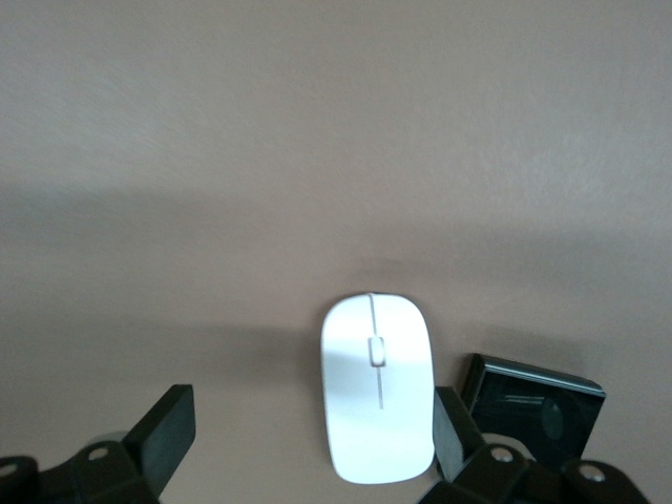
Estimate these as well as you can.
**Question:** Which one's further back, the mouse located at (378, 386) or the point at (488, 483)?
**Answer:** the mouse located at (378, 386)

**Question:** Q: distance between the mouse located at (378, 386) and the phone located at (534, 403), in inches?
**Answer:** 3.7 inches

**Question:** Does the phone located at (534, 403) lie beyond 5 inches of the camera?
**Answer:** yep

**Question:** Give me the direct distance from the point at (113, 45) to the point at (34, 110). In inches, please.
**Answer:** 2.1 inches

